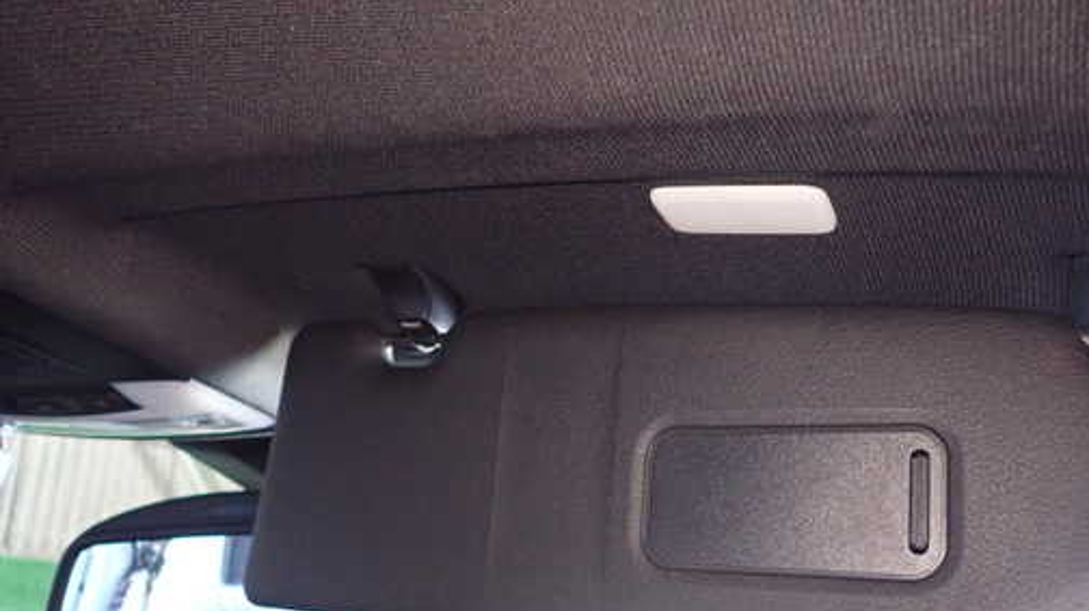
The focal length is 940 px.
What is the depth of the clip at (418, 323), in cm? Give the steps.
Edge pixels: (413, 265), (413, 369)
Real size ≈ 5.4 cm
Apparent size = 369 - 265 = 104 px
Distance from the camera = focal length · real size / apparent size = 940 · 5.4 / 104 = 48.8 cm
